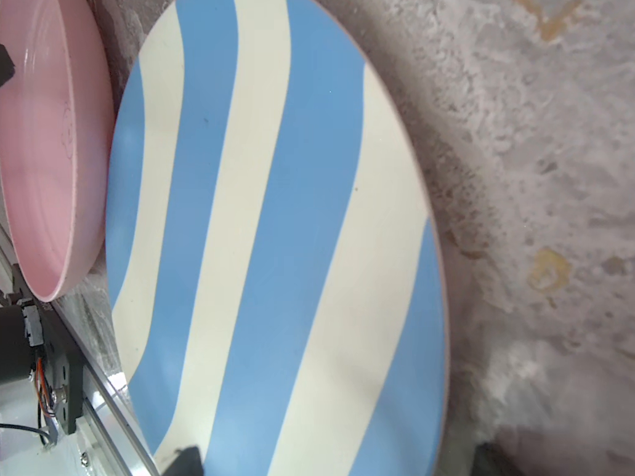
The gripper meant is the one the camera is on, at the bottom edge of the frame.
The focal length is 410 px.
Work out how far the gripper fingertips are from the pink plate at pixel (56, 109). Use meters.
That's about 0.309 meters.

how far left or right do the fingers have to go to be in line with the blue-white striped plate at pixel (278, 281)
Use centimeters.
Should be 1.9 centimeters to the left.

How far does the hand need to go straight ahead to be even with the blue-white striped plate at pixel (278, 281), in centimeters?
About 5.3 centimeters along the axis.

